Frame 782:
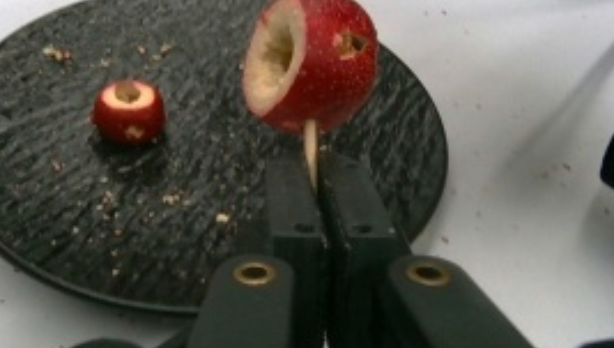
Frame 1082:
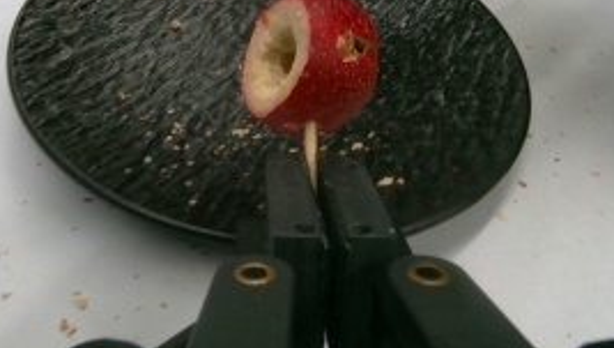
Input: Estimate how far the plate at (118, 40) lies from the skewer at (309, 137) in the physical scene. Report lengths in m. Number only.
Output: 0.140
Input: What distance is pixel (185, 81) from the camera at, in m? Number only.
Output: 0.199
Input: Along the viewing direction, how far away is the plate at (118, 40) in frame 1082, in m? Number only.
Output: 0.204
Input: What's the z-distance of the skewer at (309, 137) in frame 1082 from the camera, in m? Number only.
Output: 0.100
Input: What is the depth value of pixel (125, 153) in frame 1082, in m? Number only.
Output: 0.161
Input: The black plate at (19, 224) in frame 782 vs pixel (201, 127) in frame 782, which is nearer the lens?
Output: black plate at (19, 224) in frame 782
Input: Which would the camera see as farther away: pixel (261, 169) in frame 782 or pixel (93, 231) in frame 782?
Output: pixel (261, 169) in frame 782
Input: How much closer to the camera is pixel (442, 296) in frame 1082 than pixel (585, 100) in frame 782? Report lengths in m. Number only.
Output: 0.239
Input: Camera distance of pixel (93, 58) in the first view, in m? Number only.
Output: 0.237
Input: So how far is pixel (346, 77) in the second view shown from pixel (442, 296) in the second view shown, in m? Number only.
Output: 0.044
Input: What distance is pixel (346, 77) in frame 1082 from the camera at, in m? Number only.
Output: 0.094
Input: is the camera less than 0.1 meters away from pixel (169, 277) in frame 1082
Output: No
